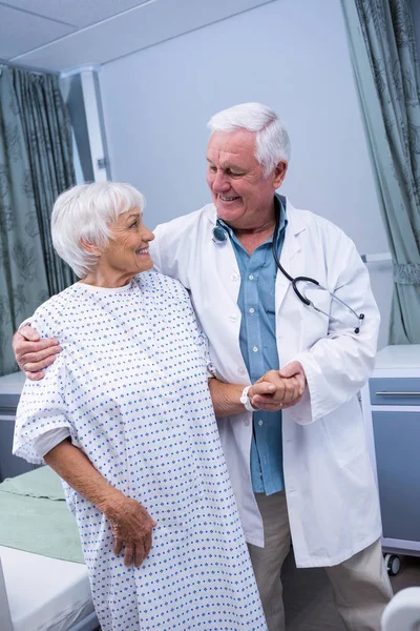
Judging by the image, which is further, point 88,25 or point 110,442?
point 88,25

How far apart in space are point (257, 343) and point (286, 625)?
1.22 m

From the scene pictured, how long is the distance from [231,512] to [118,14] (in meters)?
2.43

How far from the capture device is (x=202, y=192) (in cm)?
366

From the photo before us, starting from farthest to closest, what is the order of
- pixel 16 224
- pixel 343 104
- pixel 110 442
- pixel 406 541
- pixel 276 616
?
pixel 16 224
pixel 343 104
pixel 406 541
pixel 276 616
pixel 110 442

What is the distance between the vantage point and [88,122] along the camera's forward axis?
4.02 metres

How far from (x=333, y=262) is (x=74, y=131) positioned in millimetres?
2846

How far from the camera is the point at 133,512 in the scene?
1.45 metres

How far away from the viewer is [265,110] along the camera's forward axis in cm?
166

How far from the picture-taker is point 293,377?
1.56 m

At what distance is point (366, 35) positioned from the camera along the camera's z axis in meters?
2.69

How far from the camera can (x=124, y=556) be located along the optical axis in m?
1.48

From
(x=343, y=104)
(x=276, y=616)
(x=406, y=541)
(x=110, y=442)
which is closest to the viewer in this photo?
(x=110, y=442)

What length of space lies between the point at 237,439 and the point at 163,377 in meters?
0.31

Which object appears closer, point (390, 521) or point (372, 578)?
point (372, 578)

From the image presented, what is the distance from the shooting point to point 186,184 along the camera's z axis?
371cm

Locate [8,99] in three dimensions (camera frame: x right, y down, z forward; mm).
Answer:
(-1108, -1189, 3729)

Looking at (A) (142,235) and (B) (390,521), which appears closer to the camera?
(A) (142,235)

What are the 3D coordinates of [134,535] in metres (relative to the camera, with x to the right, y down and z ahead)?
(-0.16, 0.47, 1.46)

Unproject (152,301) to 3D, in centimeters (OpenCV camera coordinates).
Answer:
(-14, -3, 164)

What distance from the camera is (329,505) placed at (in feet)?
5.49

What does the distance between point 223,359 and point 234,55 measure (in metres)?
2.25

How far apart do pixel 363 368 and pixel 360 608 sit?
25.1 inches
